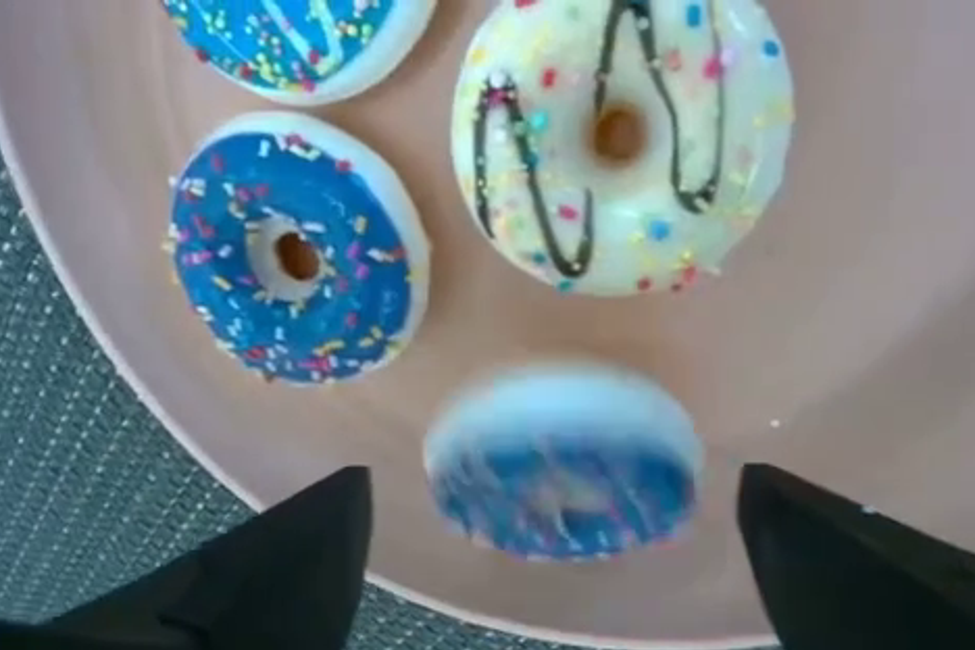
> Would it be false to say the blue-iced donut near (282, 180) is to the right of the blue sprinkled donut near (565, 446) from the camera's view?
[A] yes
[B] no
[A]
> Suppose someone at the camera is told the cream donut near (626, 105) is leftward of the blue-iced donut near (282, 180). Were they told the truth?
[A] no
[B] yes
[A]
